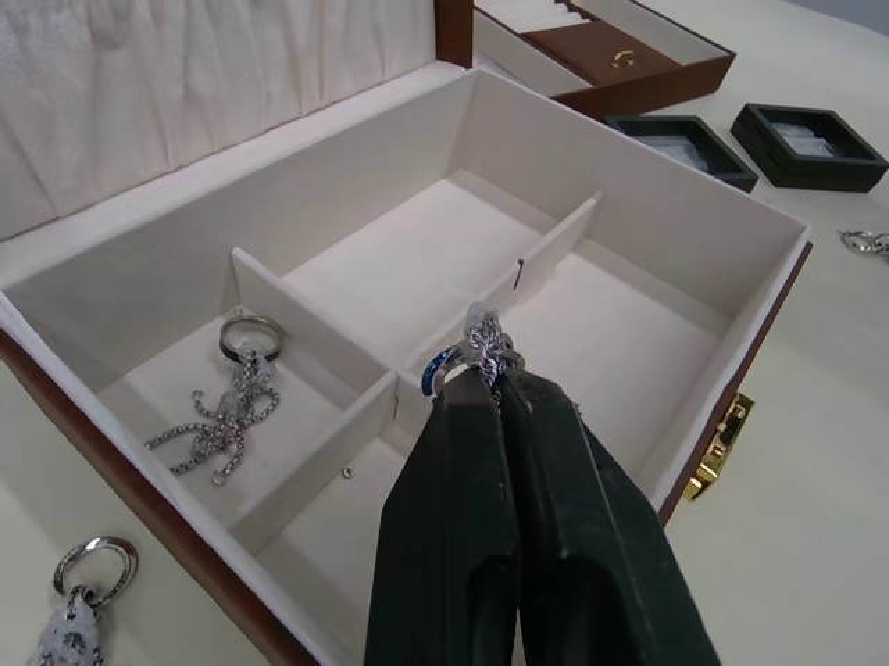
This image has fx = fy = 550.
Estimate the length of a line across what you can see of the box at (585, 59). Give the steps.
Physical size ≈ 18.3 cm
Opposite edges: (486, 59), (732, 59)
Size in the image = 732 − 486 = 246 px
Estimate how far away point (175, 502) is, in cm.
11.2
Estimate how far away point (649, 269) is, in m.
0.255
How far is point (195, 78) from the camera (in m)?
0.186
